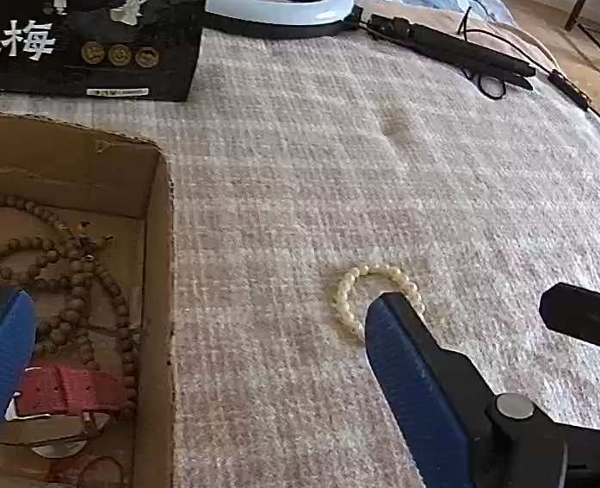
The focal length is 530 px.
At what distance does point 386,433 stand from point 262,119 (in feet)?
0.82

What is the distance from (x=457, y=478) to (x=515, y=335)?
0.975 ft

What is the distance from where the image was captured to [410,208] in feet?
1.28

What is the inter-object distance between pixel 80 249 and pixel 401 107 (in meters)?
0.32

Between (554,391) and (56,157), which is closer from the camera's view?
(56,157)

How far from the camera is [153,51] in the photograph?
13.60 inches

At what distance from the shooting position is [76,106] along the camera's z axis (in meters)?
0.35

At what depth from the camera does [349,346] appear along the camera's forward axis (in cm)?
30.2

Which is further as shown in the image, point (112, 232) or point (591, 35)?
point (591, 35)

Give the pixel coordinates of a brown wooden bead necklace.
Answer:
(47, 269)

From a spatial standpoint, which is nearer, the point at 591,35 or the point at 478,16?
the point at 478,16

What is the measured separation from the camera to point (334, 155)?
15.80 inches

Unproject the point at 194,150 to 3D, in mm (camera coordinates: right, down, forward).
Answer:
(-73, -66, 364)

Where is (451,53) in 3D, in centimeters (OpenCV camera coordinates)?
(17.8, -20.6, 55.7)

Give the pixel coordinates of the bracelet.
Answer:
(370, 295)

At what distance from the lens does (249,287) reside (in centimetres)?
30.7

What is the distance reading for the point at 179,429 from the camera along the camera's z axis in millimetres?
244

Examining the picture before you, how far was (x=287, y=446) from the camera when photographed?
10.02 inches

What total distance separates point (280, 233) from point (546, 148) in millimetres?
335

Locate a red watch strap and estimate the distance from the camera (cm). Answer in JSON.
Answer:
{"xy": [69, 390], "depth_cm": 18.2}
